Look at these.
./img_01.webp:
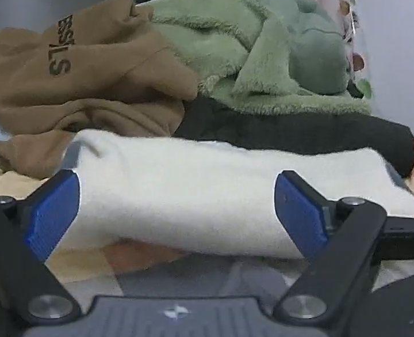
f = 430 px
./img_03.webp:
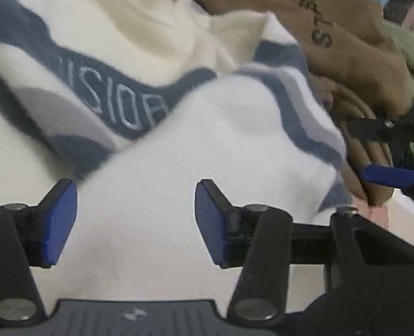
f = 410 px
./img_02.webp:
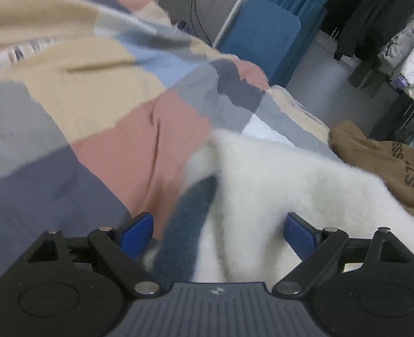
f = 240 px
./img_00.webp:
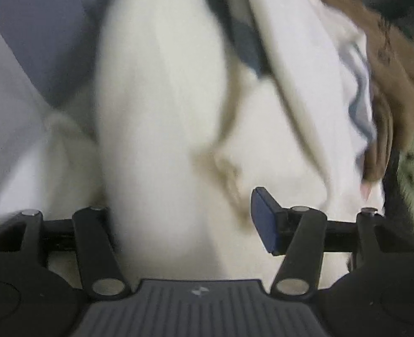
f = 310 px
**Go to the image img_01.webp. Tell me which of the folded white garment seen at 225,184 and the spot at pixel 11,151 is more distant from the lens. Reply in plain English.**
The spot at pixel 11,151 lies farther out.

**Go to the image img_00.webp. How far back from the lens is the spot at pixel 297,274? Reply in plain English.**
Maybe 7.0 cm.

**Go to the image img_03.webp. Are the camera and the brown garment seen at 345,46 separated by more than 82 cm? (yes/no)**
No

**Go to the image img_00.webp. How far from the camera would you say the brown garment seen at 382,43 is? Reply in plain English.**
Maybe 59.9 cm.

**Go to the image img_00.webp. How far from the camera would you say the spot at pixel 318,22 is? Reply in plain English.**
About 30.4 cm from the camera.

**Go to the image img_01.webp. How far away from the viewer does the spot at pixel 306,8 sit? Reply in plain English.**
It's about 99.8 cm away.

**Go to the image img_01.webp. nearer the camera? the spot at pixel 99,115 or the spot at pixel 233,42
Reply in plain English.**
Going with the spot at pixel 99,115.

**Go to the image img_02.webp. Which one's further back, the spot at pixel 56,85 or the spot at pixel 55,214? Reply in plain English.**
The more distant is the spot at pixel 56,85.

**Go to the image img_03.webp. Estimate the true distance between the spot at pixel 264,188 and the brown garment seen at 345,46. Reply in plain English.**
My estimate is 42.3 cm.

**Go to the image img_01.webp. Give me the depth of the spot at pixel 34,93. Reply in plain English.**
Depth: 68.4 cm.

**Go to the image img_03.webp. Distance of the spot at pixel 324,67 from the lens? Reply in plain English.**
Close to 62.8 cm.

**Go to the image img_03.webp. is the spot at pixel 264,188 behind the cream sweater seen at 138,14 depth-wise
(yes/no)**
No

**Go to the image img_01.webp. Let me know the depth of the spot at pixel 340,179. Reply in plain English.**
Close to 57.4 cm.

